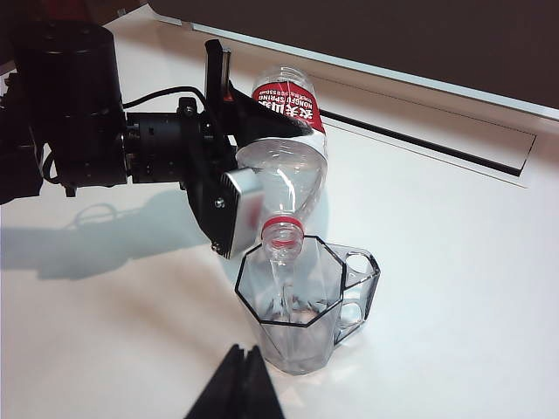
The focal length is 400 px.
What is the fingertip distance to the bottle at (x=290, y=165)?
About 19.8 cm from the bottle at (x=290, y=165).
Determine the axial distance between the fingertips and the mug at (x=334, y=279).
It's 17.5 cm.
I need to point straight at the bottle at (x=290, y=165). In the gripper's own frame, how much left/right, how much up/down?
Move the gripper 0.9 cm right and 4.0 cm down.
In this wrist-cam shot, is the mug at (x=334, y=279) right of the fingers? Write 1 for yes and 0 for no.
1
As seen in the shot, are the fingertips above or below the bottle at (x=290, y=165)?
The fingertips appear below the bottle at (x=290, y=165) in the shot.
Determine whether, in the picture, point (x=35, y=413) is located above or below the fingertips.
In the picture, point (x=35, y=413) is below the fingertips.
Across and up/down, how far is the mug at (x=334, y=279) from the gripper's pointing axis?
The alignment correction needed for the mug at (x=334, y=279) in the gripper's frame is 4.5 cm right and 12.9 cm down.
